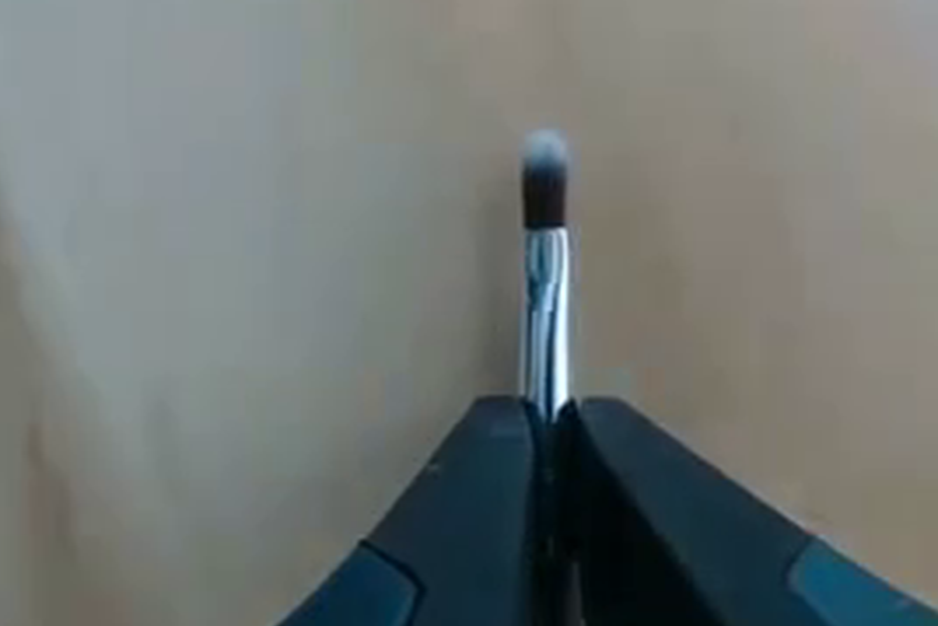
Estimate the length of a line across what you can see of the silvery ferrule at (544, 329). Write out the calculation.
True size ≈ 1.8 cm
Edges: (544, 232), (544, 421)
Size in the image = 421 - 232 = 189 px
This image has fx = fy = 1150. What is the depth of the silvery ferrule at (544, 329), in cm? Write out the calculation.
Depth = focal length · true size / size in the image = 1150 · 1.8 / 189 = 11.0 cm
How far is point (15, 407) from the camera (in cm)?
11.1
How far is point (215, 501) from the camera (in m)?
0.110
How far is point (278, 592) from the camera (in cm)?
10.9
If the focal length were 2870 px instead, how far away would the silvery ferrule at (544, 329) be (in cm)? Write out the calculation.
Depth = focal length · true size / size in the image = 2870 · 1.8 / 189 = 27.3 cm
